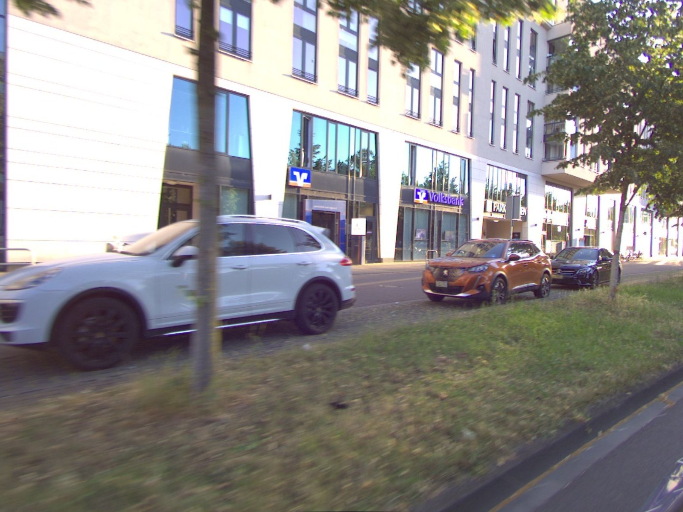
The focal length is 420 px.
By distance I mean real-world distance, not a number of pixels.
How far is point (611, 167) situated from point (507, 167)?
24.2 metres

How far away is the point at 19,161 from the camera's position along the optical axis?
12743 millimetres

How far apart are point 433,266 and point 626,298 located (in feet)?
14.8

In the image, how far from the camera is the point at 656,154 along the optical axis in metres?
7.90

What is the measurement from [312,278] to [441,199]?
21948 mm

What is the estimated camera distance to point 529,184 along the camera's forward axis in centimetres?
3508

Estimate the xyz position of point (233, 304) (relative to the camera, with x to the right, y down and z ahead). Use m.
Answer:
(-1.38, 0.60, 5.46)

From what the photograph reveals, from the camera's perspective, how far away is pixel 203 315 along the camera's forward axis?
5.21 metres

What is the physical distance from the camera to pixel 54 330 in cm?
450

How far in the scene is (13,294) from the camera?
416 centimetres

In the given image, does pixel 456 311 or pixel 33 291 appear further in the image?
pixel 456 311

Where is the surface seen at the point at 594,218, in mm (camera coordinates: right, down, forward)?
(27606, -3971, 45593)

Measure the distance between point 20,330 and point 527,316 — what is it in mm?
6862

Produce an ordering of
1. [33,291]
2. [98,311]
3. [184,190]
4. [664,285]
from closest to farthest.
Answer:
1. [33,291]
2. [98,311]
3. [664,285]
4. [184,190]

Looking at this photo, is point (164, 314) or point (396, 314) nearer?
point (164, 314)

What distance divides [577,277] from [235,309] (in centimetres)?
1218

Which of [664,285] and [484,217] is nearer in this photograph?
[664,285]

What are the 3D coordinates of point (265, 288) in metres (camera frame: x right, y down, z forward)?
(-1.03, 0.43, 5.78)

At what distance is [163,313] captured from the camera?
193 inches

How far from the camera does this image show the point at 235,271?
550cm

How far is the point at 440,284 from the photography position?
31.4 ft

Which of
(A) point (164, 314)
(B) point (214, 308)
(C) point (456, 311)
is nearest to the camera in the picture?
(A) point (164, 314)

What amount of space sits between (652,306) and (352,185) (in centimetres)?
1525
